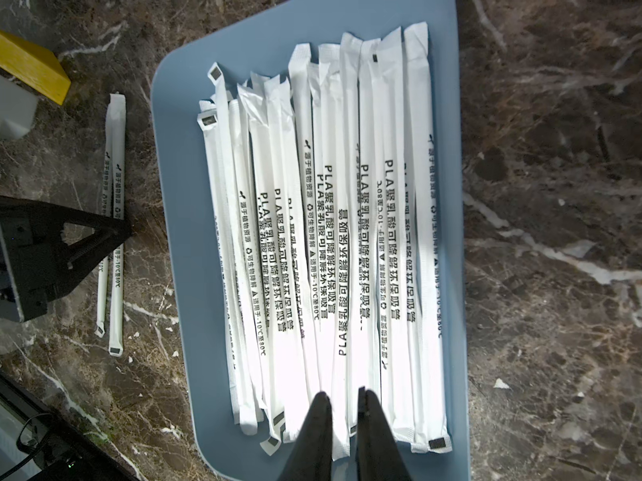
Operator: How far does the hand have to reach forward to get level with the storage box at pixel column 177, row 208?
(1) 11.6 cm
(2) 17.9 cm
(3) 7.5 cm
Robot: (1)
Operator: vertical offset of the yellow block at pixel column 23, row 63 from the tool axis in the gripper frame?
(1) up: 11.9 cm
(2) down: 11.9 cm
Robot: (1)
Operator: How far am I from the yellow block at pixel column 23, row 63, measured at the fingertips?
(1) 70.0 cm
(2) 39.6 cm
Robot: (2)
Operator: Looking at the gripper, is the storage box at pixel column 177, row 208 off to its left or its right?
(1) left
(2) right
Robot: (1)
